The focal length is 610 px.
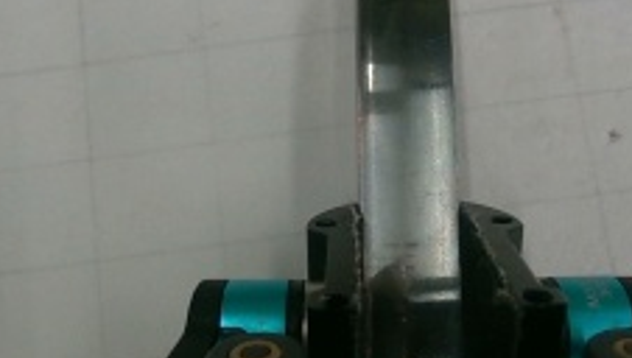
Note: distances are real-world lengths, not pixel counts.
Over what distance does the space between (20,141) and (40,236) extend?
0.064 ft

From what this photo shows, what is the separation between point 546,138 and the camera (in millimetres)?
116

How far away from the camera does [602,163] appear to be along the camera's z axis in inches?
4.51

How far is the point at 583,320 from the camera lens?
0.230 ft

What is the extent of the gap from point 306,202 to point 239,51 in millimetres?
33

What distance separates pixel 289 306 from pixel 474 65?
6.7cm

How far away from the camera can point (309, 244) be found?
0.09m

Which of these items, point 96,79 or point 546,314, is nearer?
point 546,314

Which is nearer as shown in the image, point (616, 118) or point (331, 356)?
point (331, 356)

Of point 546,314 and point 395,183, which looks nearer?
point 546,314

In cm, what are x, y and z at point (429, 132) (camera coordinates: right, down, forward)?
(1.7, -0.7, 9.2)

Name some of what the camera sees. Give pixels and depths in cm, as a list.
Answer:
- handle (406, 79): 9.5 cm

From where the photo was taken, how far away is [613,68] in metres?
0.12

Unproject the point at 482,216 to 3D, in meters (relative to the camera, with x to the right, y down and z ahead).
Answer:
(0.024, 0.006, 0.088)

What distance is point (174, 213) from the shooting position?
11.8cm

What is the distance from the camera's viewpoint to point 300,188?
11.7 cm

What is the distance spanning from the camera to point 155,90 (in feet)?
0.41

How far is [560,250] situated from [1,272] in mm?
106
